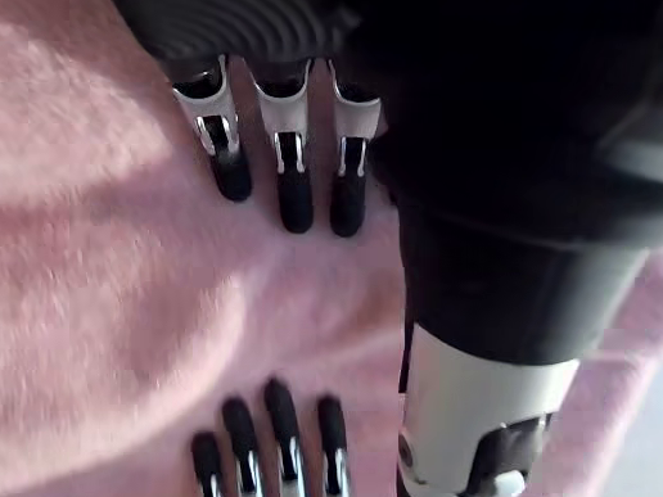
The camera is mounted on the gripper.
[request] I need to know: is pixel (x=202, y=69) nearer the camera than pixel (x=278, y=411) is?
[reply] Yes
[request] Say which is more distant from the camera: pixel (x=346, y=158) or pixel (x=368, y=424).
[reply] Pixel (x=368, y=424)
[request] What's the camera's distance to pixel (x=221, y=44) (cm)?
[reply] 7.5 cm
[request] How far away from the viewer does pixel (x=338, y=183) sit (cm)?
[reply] 13.4 cm
